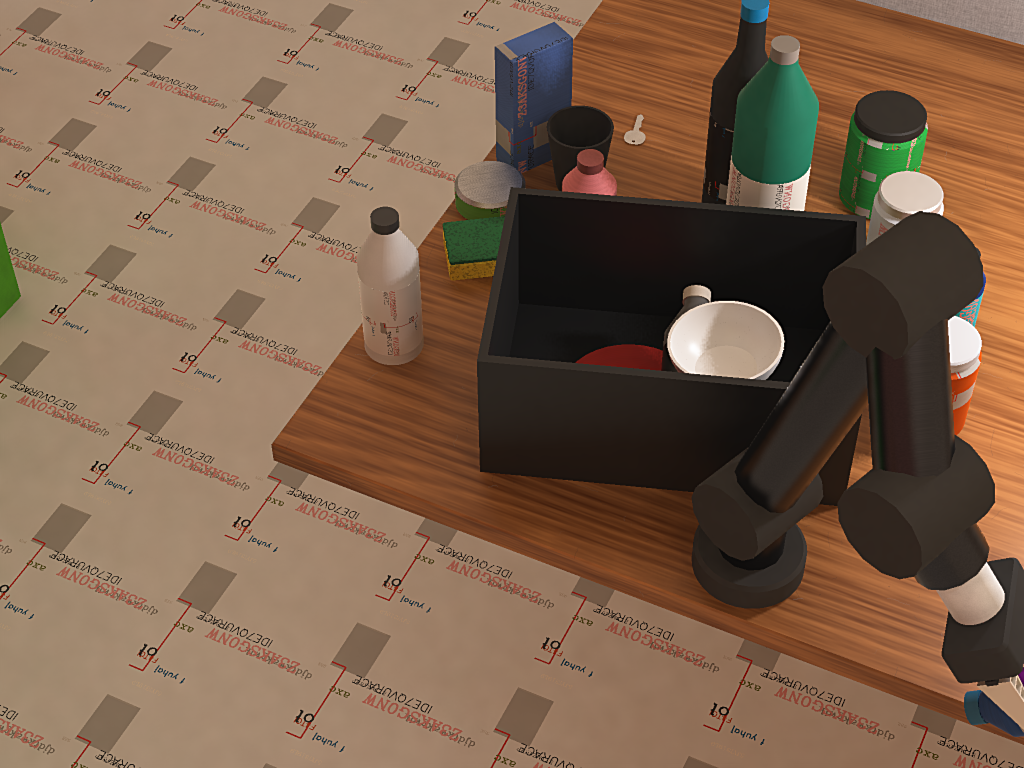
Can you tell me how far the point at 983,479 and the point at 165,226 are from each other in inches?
82.32

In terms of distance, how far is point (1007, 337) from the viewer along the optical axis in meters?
2.099

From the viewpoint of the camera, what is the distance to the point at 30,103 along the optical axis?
3.533m

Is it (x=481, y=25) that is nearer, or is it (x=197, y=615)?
(x=197, y=615)

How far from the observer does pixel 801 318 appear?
209.5cm

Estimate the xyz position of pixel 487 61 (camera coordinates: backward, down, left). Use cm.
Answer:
(-361.2, -62.2, 4.7)

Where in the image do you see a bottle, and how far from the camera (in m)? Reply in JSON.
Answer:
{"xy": [774, 133], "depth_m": 1.991}

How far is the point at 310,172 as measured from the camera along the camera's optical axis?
339.5cm

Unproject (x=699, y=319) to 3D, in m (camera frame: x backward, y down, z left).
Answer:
(-1.953, -0.067, -0.196)

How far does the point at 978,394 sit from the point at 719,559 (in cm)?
39.5

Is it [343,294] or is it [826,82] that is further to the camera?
[343,294]

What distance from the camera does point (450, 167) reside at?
3.403 meters

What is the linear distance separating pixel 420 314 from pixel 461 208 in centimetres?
22.2

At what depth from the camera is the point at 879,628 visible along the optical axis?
1833 millimetres

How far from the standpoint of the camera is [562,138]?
2260 mm

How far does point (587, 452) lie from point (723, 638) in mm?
861

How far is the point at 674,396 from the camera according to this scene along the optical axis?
1846 mm

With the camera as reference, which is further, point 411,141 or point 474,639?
point 411,141

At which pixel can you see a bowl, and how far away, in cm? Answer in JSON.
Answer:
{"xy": [726, 341], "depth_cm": 195.9}
